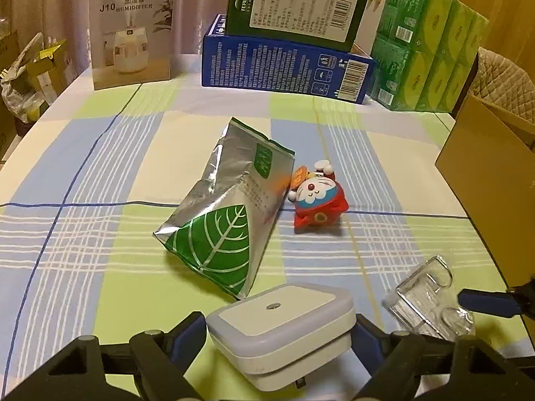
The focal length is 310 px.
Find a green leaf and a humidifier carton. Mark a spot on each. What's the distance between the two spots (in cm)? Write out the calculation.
Green leaf: at (225, 214), depth ≈ 22.8 cm
Humidifier carton: at (131, 39), depth ≈ 35.2 cm
Difference in the image plane ≈ 35.0 cm
Depth difference = 35.2 - 22.8 = 12.4 cm
Total distance = √(difference in the image plane² + depth difference²) = √(35.0² + 12.4²) = 37.1 cm
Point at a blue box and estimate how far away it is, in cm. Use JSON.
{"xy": [286, 68], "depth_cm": 43.0}
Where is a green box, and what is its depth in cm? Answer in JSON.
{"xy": [295, 14], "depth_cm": 36.0}
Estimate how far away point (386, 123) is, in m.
0.470
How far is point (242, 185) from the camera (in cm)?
24.0
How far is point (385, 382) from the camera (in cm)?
6.9
